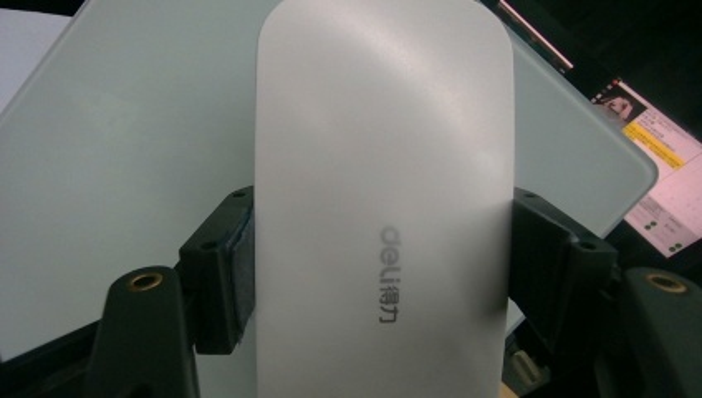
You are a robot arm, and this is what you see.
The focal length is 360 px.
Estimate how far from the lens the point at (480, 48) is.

Roughly 3 inches from the viewpoint.

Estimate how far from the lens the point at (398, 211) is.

Roughly 3 inches from the viewpoint.

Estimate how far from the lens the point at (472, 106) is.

Roughly 3 inches from the viewpoint.

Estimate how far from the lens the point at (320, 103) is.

Roughly 3 inches from the viewpoint.

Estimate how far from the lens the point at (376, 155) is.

Roughly 3 inches from the viewpoint.

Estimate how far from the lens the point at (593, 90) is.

Roughly 52 inches from the viewpoint.

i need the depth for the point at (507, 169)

Maybe 3 inches.

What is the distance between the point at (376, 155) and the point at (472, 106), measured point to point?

Somewhere around 1 inch.

